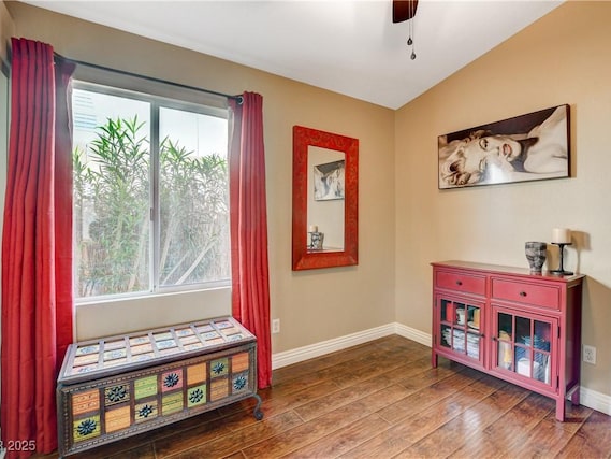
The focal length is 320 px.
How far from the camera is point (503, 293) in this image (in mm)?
2239

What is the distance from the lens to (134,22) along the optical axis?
2.05 m

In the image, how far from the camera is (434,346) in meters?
2.69

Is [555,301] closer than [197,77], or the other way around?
[555,301]

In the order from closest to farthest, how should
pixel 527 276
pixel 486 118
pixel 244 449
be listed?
pixel 244 449
pixel 527 276
pixel 486 118

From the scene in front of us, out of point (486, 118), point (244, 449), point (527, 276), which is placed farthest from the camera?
point (486, 118)

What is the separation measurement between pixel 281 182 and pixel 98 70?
1.39 m

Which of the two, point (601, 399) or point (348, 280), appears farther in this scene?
point (348, 280)

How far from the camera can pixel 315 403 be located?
7.15 ft

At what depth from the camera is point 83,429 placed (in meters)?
1.64

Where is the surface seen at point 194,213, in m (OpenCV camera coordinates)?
(-0.81, -0.12, 2.40)

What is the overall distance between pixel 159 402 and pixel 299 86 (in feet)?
8.24

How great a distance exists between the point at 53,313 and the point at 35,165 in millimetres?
796

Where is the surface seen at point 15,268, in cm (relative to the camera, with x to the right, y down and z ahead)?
(-148, 20, 171)

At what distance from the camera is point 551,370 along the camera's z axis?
1.99m

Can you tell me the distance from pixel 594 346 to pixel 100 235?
131 inches

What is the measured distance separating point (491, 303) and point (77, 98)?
3.11 m

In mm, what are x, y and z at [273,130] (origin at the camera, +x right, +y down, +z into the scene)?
(-260, -812, 2643)

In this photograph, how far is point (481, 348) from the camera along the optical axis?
2374 millimetres

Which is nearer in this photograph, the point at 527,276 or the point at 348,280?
the point at 527,276

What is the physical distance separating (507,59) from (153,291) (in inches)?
127

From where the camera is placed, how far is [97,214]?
2103 mm

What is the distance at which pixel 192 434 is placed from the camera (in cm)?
190
